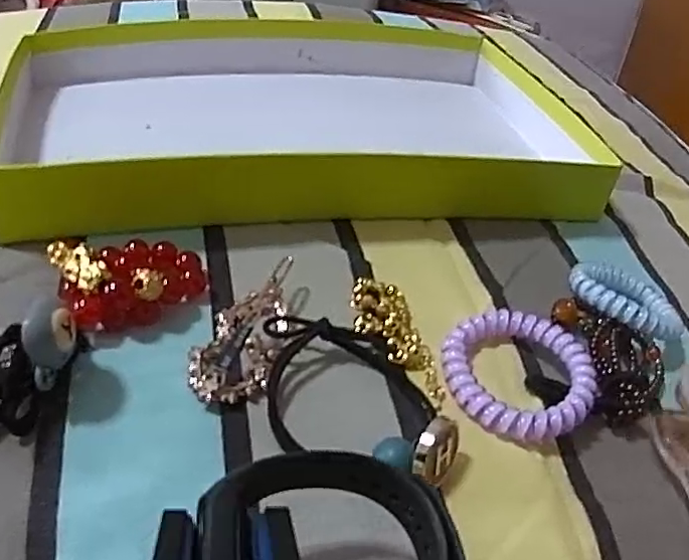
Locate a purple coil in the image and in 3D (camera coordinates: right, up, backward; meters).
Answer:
[518,372], at (0.061, -0.030, -0.207)

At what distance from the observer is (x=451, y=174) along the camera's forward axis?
0.250 meters

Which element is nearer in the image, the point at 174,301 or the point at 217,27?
the point at 174,301

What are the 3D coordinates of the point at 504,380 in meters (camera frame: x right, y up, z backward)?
(0.055, -0.032, -0.203)

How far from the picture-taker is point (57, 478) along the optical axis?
0.471 feet

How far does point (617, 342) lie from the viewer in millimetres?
216

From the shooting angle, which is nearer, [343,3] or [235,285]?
[235,285]

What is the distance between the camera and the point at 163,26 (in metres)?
0.315

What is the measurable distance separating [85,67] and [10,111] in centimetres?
7.6

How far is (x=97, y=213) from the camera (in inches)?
8.37

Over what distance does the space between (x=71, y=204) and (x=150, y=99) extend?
12.1cm

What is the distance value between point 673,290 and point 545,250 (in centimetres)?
7.3

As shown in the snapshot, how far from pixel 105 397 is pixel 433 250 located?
0.142m

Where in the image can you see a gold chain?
(392,322)

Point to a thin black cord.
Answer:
[332, 372]

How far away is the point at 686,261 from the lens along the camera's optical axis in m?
0.297

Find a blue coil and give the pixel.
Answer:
(624, 297)

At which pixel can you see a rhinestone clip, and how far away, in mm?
(241, 352), 186 mm

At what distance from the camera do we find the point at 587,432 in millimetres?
193

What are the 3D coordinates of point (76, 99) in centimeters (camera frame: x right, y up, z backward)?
(-13.7, 10.1, -29.9)

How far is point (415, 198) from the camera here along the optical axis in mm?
255

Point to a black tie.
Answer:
(20, 372)

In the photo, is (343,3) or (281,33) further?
(343,3)
